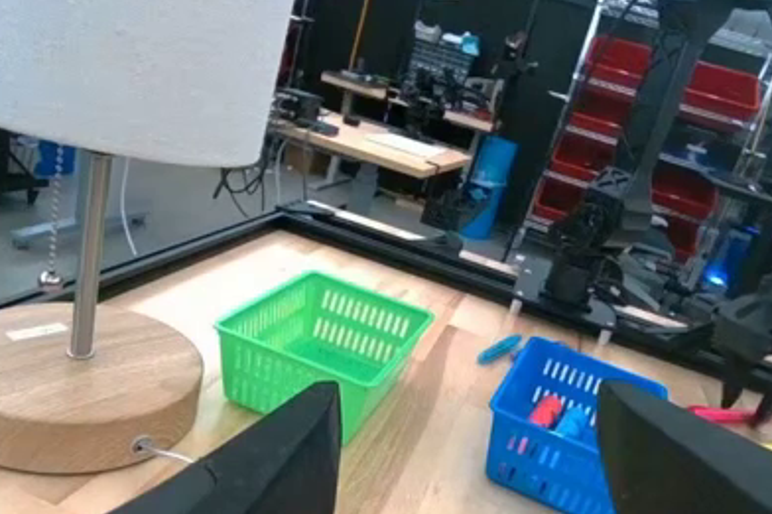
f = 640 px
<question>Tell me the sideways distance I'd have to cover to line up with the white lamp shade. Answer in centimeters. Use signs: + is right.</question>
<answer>-14.2</answer>
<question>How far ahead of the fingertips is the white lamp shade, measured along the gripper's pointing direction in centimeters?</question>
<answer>18.5</answer>
